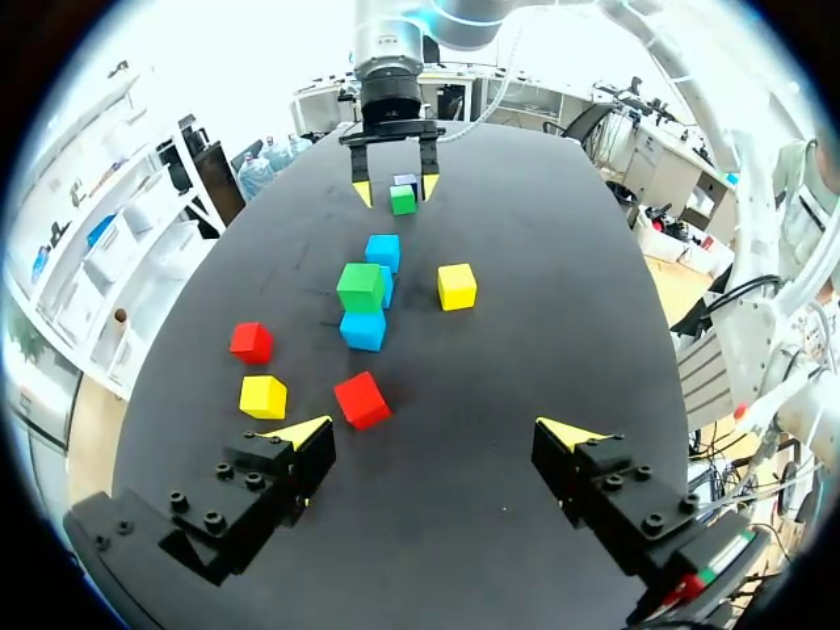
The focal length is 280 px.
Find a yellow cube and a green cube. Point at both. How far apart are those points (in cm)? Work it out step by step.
Yellow cube: at (456, 281), depth: about 24.6 cm
Green cube: at (360, 288), depth: about 20.6 cm
Offset in the image plane: about 7.7 cm
Depth offset = 24.6 - 20.6 = 4.0 cm
Straight-line distance = sqrt(offset in the image plane^2 + depth offset^2) = sqrt(7.7^2 + 4.0^2) = 8.7 cm
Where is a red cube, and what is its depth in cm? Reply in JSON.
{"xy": [362, 406], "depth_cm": 18.6}
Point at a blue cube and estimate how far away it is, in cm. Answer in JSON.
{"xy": [362, 328], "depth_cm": 21.9}
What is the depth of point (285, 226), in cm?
35.6
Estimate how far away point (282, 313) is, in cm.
26.8
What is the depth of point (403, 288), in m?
0.283
